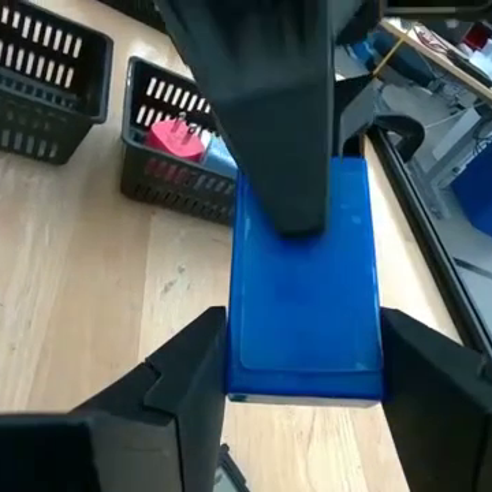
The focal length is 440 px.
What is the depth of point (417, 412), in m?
0.08
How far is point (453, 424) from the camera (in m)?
0.07
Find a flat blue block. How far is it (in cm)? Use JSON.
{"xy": [305, 280], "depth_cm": 10.2}
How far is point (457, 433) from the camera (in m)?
0.07
